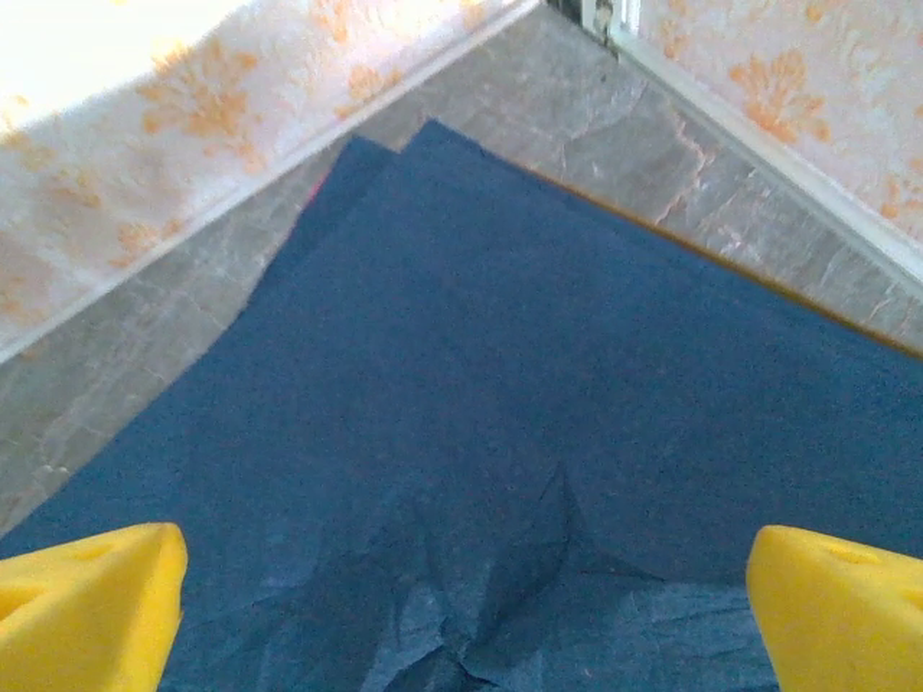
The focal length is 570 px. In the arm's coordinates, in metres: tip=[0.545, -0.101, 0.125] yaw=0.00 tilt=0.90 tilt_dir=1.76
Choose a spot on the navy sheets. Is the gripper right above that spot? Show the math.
Navy sheets: pixel (505, 434)
Where the gripper would land: (507, 563)
Offset right in the image ≈ 0.001 m
Offset up in the image ≈ 0.030 m
Image right, in the arm's axes = (cos(yaw), sin(yaw)) = (cos(0.00), sin(0.00)) = (1.000, 0.000)
Image up, in the arm's axes = (-sin(yaw), cos(yaw)) = (0.000, 1.000)
Move = offset right · image right + offset up · image up = 0.001 · (1.000, 0.000) + 0.030 · (0.000, 1.000) = (0.001, 0.030) m
Target = tip + move = (0.545, -0.101) + (0.001, 0.030) = (0.546, -0.071) m
Distance to move = √(0.001² + 0.030²) = 0.030 m
Lined up (within 0.02 m)? 0.030 ≥ 0.02, so no
